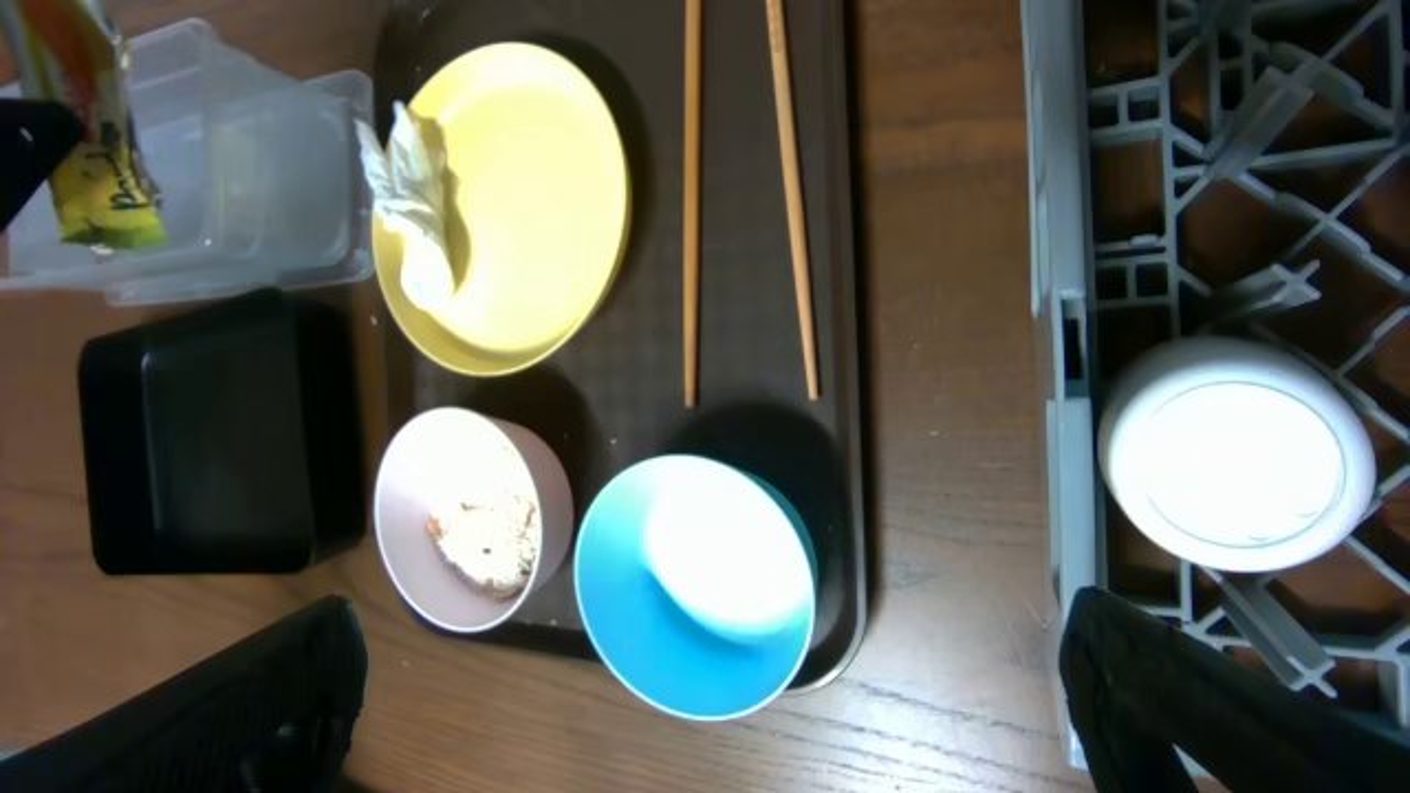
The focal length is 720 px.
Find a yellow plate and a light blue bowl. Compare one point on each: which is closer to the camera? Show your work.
Yellow plate: pixel (516, 113), depth ≈ 40.5 cm
Light blue bowl: pixel (708, 670), depth ≈ 34.8 cm
Comparison: 34.8 < 40.5
Answer: light blue bowl
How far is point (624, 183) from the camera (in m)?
0.359
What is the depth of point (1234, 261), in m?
0.262
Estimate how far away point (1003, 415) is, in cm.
30.4
